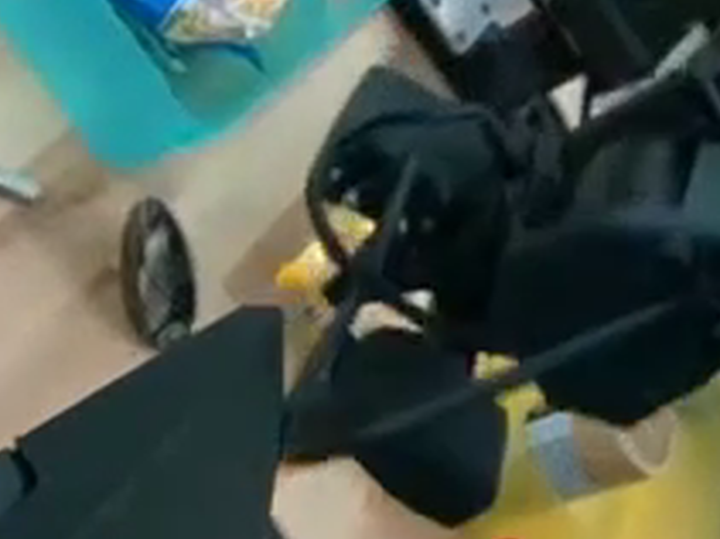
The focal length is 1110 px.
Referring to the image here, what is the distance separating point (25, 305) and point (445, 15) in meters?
0.388

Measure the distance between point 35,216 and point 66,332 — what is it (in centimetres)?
5.2

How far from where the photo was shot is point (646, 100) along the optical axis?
0.338 meters

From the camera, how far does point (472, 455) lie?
0.361 m

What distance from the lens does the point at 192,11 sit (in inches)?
21.72

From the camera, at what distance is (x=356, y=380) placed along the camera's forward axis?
357mm

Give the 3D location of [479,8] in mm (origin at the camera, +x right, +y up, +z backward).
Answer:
(87, 189, -785)

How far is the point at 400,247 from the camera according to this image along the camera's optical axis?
1.244 ft

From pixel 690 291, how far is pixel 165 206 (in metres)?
0.290

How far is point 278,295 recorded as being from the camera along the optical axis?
57.6cm

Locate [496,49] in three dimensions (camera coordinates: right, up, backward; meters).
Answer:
(0.097, 0.156, -0.767)

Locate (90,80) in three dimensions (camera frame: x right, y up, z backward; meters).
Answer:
(-0.117, 0.084, -0.496)

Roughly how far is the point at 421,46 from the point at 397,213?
416 millimetres

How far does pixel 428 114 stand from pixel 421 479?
0.402 ft

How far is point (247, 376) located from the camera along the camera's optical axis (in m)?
0.094

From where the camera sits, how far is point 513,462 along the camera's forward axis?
586 mm

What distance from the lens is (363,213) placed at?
0.374 m
